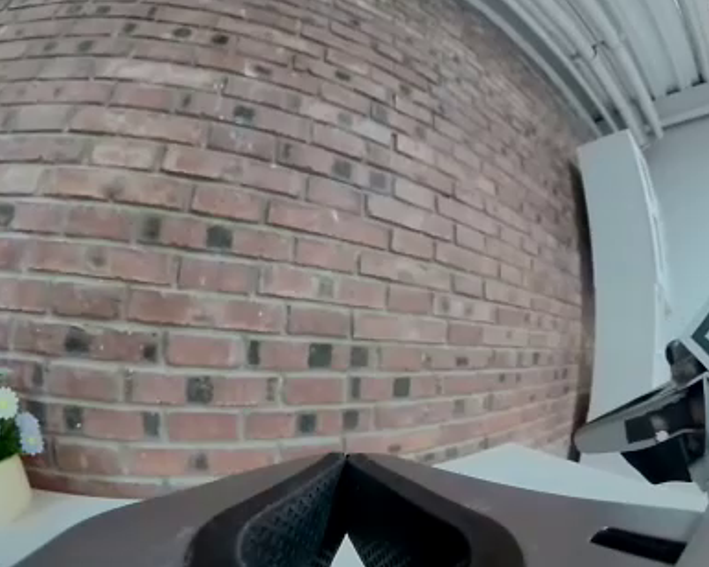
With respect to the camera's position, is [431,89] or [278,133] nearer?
[278,133]

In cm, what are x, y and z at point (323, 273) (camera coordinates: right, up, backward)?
(-5.3, 1.8, -47.8)

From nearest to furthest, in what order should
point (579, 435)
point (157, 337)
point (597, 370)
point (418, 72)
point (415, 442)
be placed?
1. point (579, 435)
2. point (157, 337)
3. point (415, 442)
4. point (418, 72)
5. point (597, 370)

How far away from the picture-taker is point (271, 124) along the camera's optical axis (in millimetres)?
464

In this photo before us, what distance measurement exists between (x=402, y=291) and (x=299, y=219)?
24.0cm

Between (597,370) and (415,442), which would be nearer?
(415,442)

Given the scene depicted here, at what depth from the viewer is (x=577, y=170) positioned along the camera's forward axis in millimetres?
1173

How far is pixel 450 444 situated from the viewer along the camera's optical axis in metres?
0.57

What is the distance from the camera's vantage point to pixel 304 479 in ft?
0.25

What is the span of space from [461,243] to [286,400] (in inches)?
20.42

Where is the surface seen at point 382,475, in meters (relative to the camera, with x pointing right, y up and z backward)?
(0.010, -0.063, -0.078)

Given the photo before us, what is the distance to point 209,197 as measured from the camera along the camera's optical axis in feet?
1.31

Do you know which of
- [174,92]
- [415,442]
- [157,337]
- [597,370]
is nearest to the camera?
[157,337]

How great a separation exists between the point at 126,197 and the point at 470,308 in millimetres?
710

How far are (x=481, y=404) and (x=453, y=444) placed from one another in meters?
0.13

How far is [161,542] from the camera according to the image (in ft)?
0.12

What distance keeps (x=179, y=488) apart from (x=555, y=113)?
194.6cm

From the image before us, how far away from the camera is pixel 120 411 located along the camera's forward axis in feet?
0.97

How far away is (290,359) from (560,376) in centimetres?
98.6

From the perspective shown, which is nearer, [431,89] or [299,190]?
[299,190]

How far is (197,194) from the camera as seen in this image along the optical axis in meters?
0.39

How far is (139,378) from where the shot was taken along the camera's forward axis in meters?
0.32

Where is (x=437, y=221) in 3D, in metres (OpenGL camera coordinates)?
(0.187, 0.141, -0.622)
